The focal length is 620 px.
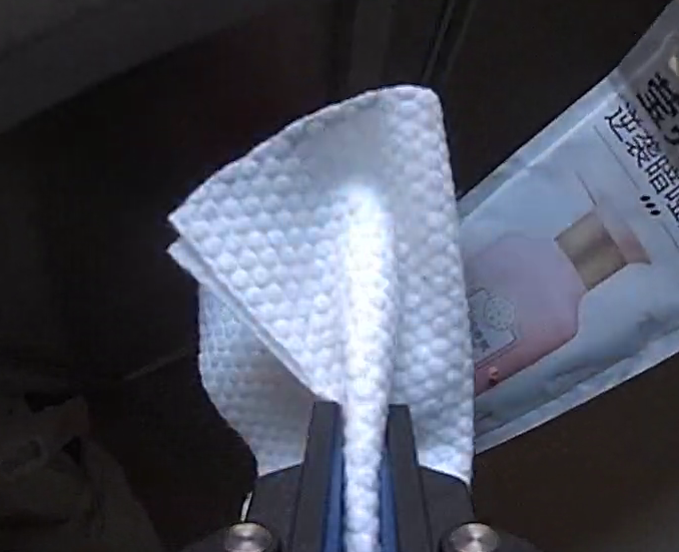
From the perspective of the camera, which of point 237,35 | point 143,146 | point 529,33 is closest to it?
point 237,35

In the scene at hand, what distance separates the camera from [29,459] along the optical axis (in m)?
0.573

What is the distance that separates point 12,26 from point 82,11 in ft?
0.067

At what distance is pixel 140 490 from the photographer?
731 millimetres

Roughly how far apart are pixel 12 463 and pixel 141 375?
24.7cm

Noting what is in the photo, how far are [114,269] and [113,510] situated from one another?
1.325 ft

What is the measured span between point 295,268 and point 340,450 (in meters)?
0.036

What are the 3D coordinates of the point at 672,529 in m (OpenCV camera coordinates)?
(0.534, 0.414, 0.811)

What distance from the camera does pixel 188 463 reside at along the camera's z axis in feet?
2.496

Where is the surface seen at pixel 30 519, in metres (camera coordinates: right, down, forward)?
(-0.350, 0.276, 0.581)

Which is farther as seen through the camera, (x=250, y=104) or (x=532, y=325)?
(x=250, y=104)

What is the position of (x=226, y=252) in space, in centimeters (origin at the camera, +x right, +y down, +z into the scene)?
(-2.1, -0.4, 11.2)

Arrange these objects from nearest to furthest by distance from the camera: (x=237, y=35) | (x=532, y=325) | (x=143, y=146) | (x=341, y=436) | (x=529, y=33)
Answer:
(x=341, y=436)
(x=532, y=325)
(x=237, y=35)
(x=143, y=146)
(x=529, y=33)

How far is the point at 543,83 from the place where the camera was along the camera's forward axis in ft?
1.454

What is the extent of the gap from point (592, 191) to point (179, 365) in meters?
0.727

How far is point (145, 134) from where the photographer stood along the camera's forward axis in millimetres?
253

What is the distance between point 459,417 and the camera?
113mm

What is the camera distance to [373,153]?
0.385 feet

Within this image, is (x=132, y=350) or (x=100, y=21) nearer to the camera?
(x=100, y=21)

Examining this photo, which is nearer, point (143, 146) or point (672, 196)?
point (672, 196)

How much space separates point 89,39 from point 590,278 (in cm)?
15.6

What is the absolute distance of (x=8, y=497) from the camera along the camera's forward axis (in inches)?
21.54

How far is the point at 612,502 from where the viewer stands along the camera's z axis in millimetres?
819
